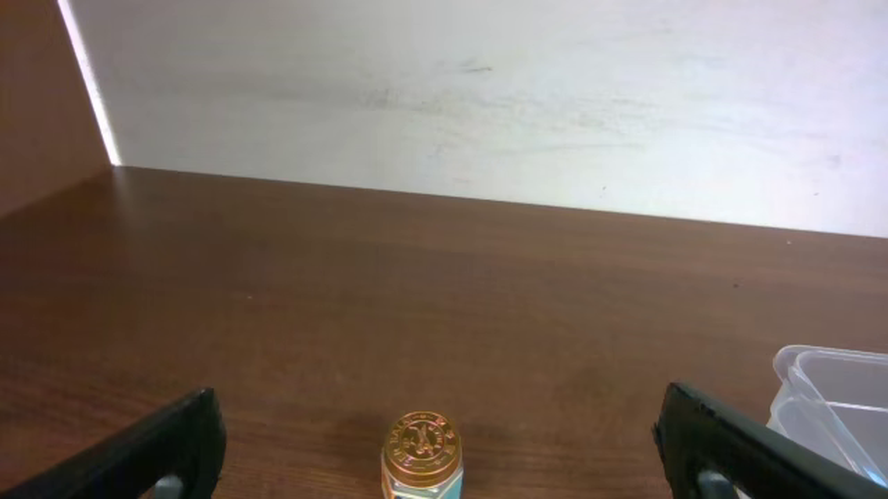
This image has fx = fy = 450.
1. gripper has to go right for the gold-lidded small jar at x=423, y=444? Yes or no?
No.
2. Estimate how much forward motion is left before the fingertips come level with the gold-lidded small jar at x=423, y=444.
About 0.089m.
